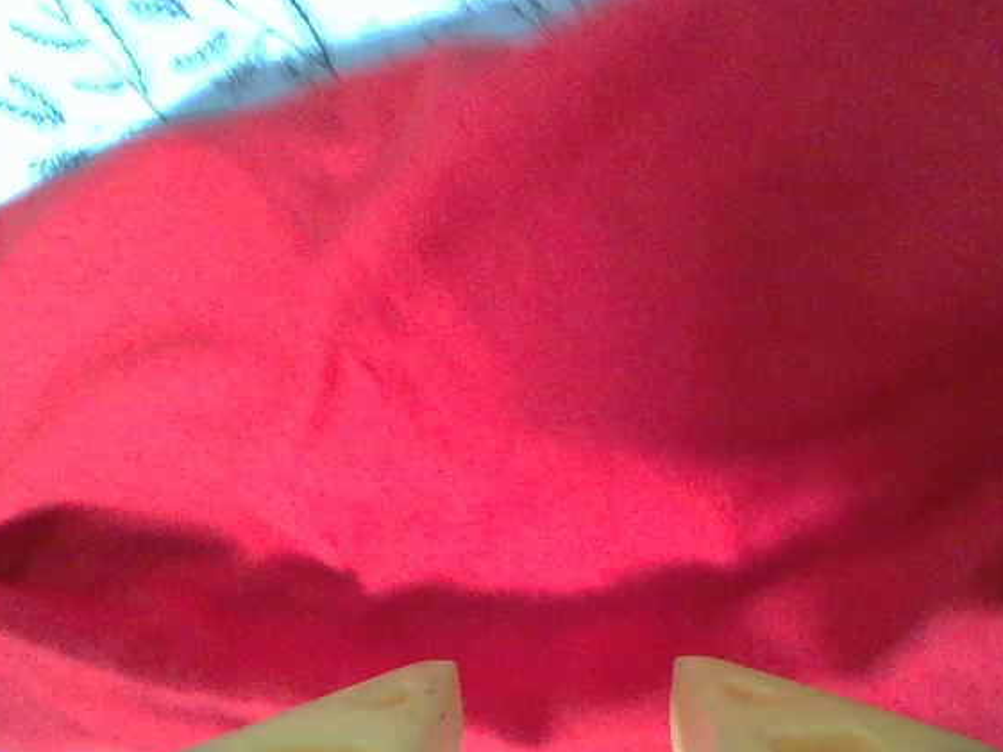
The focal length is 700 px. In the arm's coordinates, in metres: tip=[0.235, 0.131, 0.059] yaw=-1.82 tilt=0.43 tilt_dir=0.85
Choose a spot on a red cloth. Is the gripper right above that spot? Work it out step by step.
Red cloth: pixel (621, 345)
Going straight down, the gripper lands at: (654, 552)
Offset right in the image ≈ -0.006 m
Offset up in the image ≈ 0.041 m
Image right, in the arm's axes = (cos(yaw), sin(yaw)) = (cos(-1.82), sin(-1.82)) = (-0.247, -0.969)
Image up, in the arm's axes = (-sin(yaw), cos(yaw)) = (0.969, -0.247)
Move = offset right × image right + offset up × image up = -0.006 × (-0.247, -0.969) + 0.041 × (0.969, -0.247) = (0.041, -0.004) m
Goal = tip + move = (0.235, 0.131) + (0.041, -0.004) = (0.276, 0.127) m
Distance to move = √(0.041² + (-0.004)²) = 0.041 m
Lined up (within 0.02 m)? 0.041 ≥ 0.02, so no
